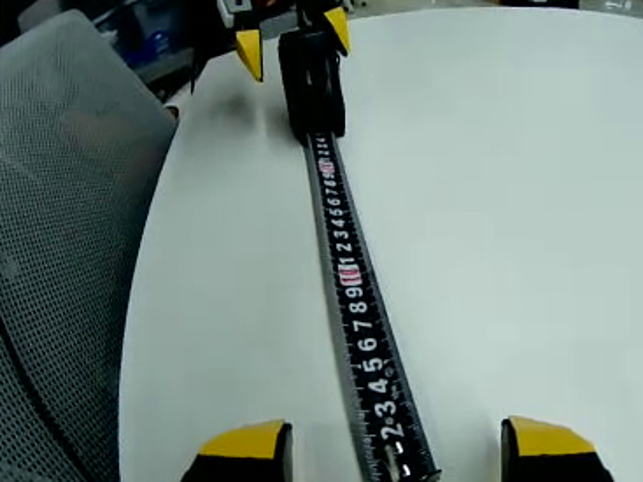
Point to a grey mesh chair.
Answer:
(60, 237)

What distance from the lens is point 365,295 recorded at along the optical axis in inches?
6.74

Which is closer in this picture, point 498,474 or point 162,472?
point 498,474

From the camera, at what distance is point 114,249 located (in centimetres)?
26.6

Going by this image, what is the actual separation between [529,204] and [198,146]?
29.7 centimetres

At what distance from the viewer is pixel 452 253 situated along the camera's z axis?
19.0 cm

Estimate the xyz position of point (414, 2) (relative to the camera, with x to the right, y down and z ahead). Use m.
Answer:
(0.907, -2.714, 3.477)

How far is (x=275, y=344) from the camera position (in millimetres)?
176

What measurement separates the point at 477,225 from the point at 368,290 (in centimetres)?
7.9

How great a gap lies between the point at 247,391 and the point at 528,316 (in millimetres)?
138

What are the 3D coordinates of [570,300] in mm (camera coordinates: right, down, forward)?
(121, 30, 151)

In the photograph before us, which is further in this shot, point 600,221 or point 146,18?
point 146,18

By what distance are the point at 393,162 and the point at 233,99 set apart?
0.251 metres

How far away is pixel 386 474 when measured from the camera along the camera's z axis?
10.9cm

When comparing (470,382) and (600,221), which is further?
(600,221)

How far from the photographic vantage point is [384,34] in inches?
19.87

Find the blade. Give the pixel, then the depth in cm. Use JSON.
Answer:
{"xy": [402, 477], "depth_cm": 10.7}

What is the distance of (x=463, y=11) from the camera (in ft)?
1.886

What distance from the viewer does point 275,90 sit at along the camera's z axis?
0.404 meters
